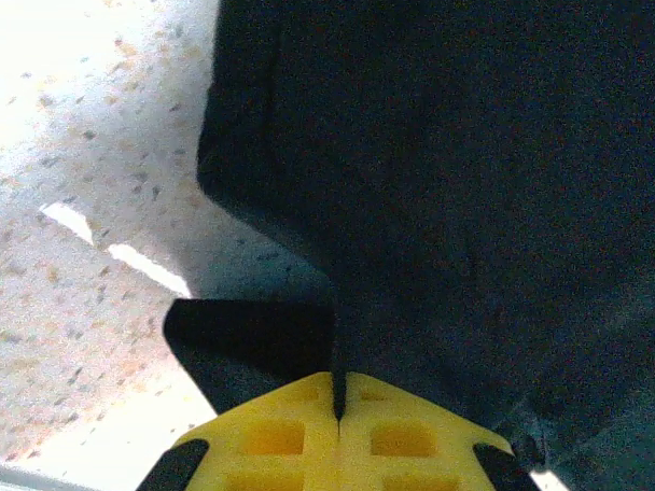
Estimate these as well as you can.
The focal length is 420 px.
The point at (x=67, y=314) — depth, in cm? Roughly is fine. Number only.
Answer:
12
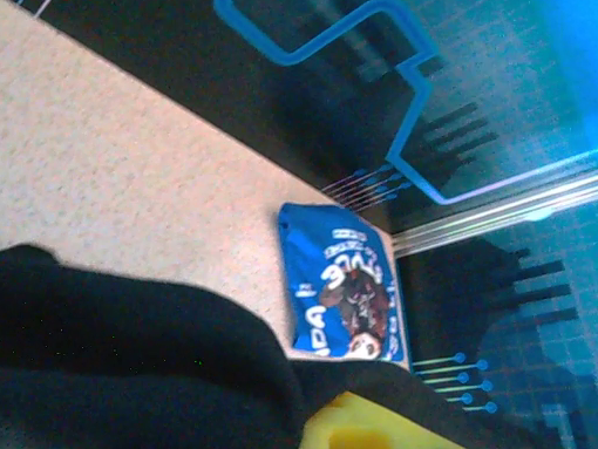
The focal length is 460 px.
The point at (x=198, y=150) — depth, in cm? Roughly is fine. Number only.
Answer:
60
